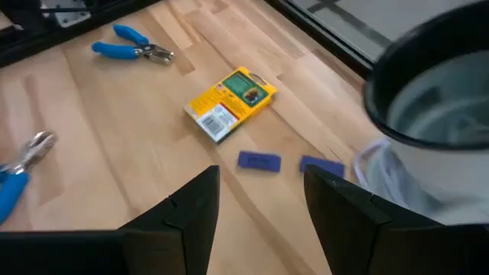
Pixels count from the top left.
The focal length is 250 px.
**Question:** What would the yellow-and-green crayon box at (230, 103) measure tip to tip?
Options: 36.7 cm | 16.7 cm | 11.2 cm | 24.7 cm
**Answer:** 11.2 cm

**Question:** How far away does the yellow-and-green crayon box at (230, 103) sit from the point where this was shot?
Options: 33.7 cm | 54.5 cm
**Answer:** 33.7 cm

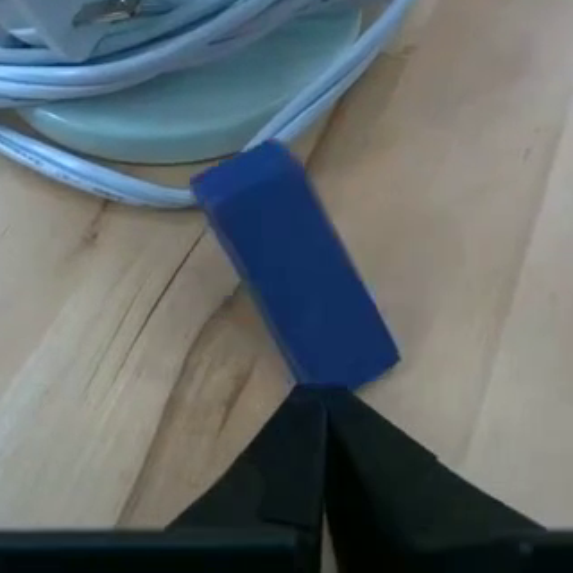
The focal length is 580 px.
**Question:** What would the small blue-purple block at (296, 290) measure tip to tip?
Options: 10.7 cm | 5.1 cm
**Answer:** 5.1 cm

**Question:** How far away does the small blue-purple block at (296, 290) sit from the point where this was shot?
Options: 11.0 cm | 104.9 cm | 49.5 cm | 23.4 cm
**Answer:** 11.0 cm

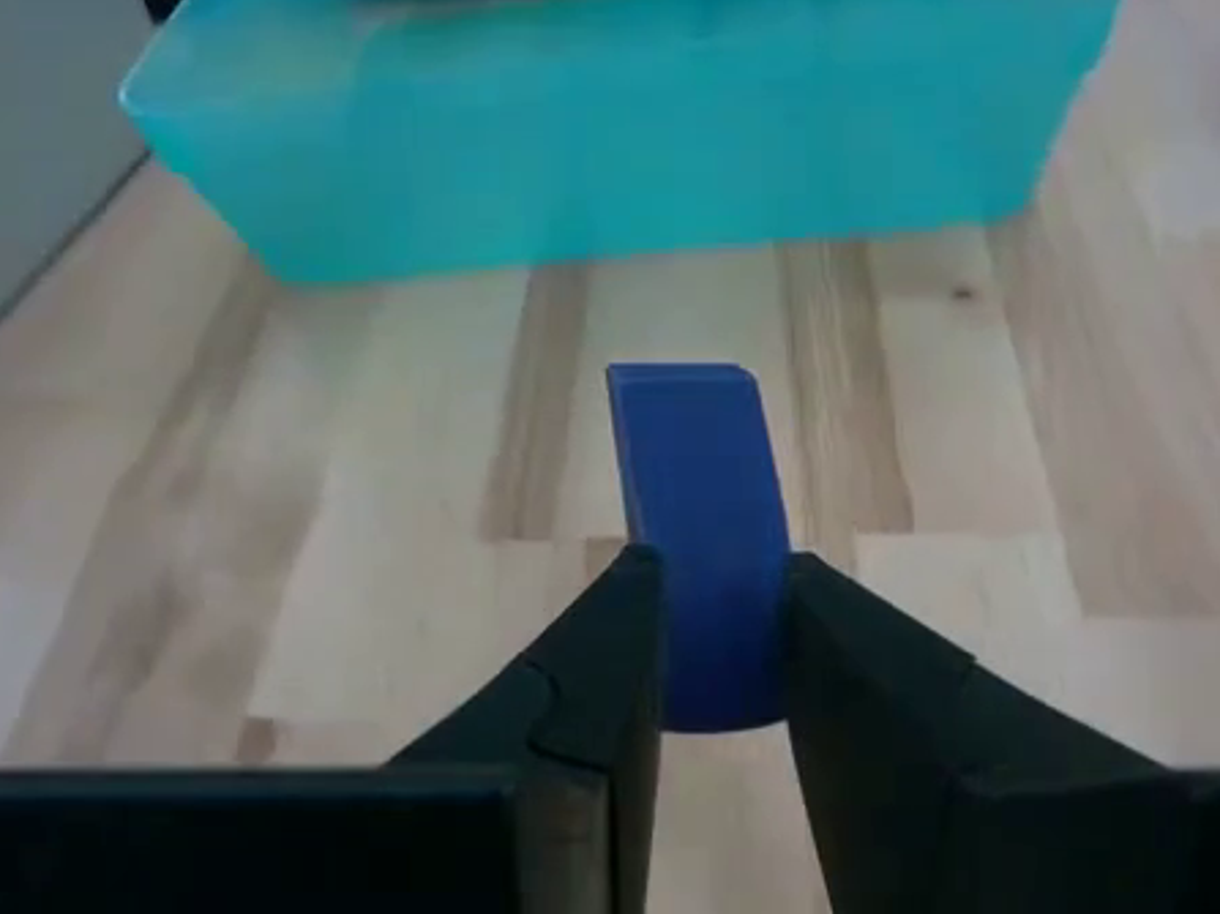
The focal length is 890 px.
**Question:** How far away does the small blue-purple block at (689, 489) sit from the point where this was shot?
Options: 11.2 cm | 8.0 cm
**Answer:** 11.2 cm

